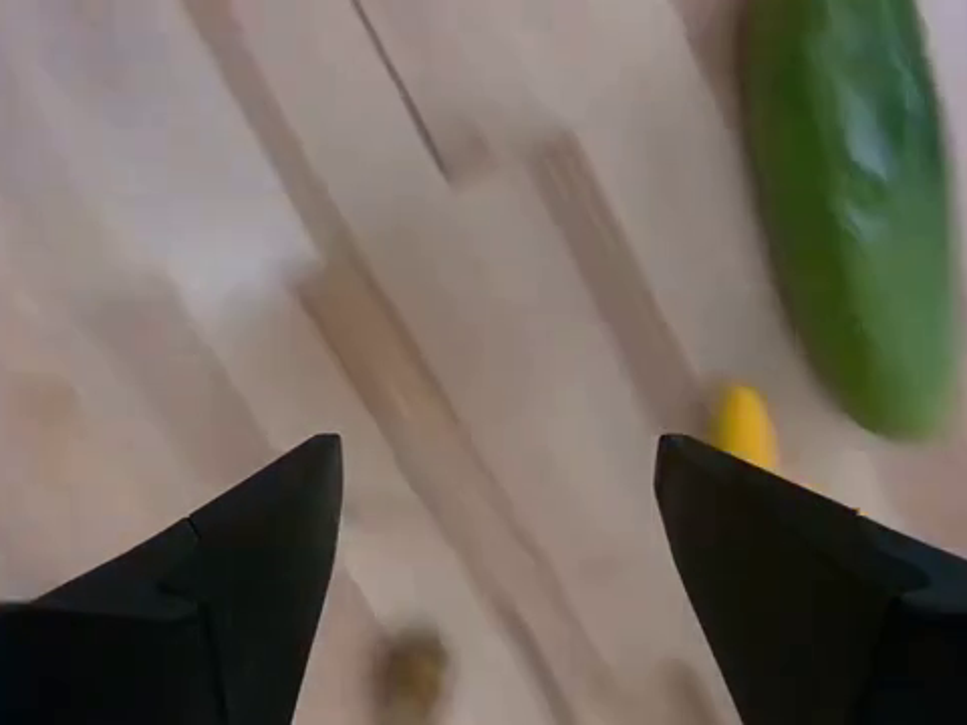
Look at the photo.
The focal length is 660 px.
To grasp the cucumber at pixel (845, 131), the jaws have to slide right.
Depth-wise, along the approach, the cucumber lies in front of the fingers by 91 mm.
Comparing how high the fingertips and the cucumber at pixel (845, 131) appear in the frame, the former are lower.
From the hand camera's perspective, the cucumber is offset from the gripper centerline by 51 mm up.
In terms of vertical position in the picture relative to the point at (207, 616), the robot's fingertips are further up.
